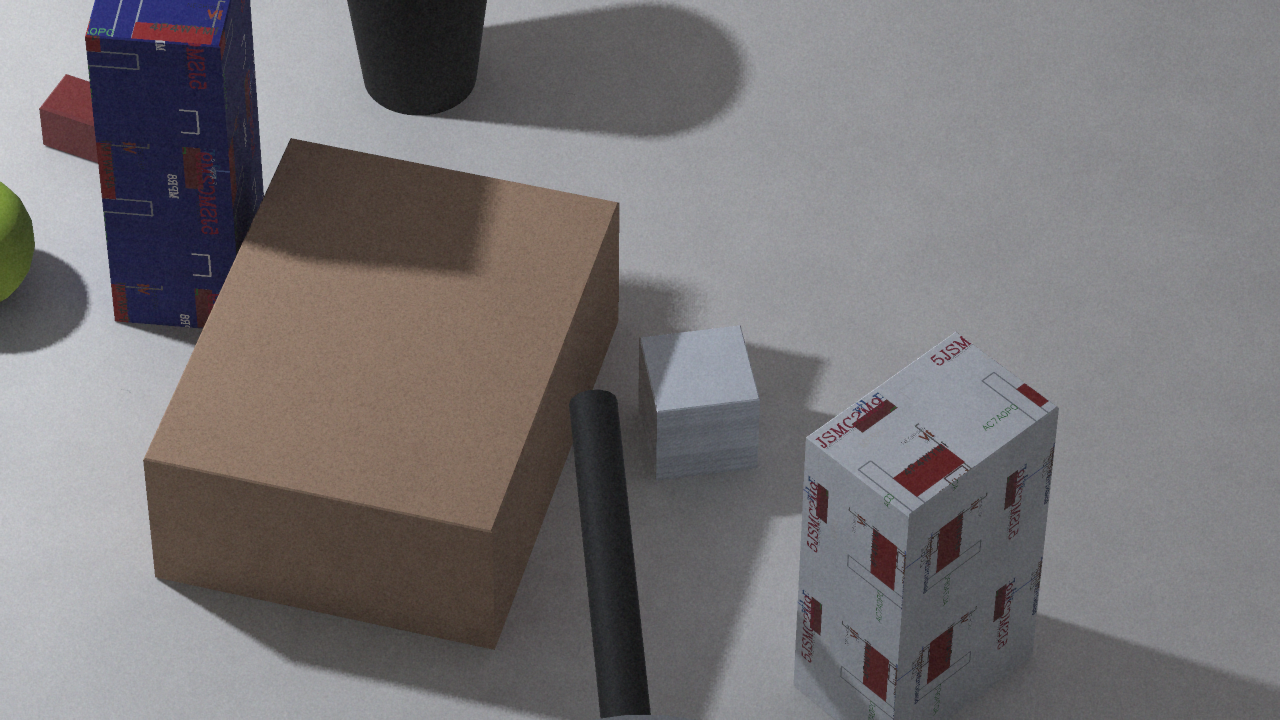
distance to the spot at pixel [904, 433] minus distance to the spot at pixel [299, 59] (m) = -0.4
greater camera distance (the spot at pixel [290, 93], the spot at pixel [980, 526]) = spot at pixel [290, 93]
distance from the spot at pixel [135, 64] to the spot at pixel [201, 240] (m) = 0.1
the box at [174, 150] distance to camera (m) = 2.2
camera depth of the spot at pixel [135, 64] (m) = 2.2
